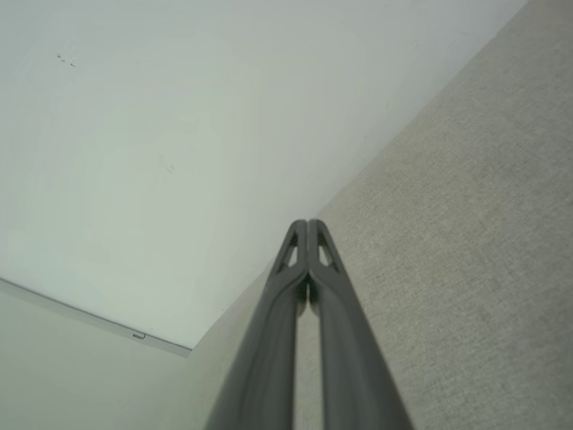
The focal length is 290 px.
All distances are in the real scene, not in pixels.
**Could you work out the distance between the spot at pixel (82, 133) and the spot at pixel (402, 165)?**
23.0 in

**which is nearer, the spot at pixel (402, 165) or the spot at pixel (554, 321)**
the spot at pixel (554, 321)

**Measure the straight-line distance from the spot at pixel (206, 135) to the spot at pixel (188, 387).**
20.0 in

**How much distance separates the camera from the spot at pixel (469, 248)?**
7.7 in

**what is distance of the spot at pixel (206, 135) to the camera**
22.4 in

